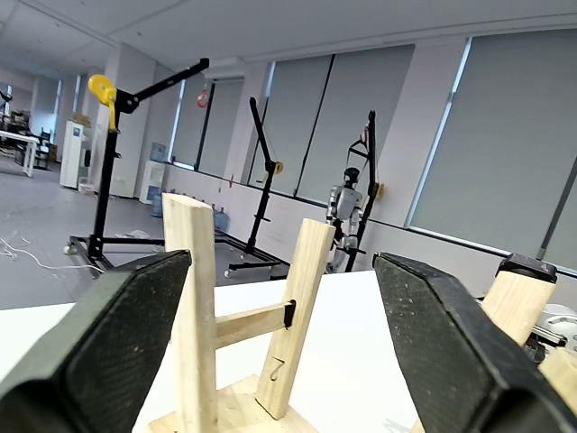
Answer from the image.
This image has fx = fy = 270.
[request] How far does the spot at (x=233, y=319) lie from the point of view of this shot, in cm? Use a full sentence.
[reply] The spot at (x=233, y=319) lies at roughly 20.4 cm from the camera.
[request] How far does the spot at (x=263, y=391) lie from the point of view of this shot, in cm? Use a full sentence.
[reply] The spot at (x=263, y=391) lies at roughly 30.0 cm from the camera.
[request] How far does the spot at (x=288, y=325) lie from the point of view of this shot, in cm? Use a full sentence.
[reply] The spot at (x=288, y=325) lies at roughly 26.3 cm from the camera.
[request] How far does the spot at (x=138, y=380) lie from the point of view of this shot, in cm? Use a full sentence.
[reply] The spot at (x=138, y=380) lies at roughly 6.8 cm from the camera.
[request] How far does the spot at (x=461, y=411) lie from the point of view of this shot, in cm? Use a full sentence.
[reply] The spot at (x=461, y=411) lies at roughly 5.5 cm from the camera.
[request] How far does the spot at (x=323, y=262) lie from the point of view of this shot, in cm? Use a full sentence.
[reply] The spot at (x=323, y=262) lies at roughly 24.8 cm from the camera.
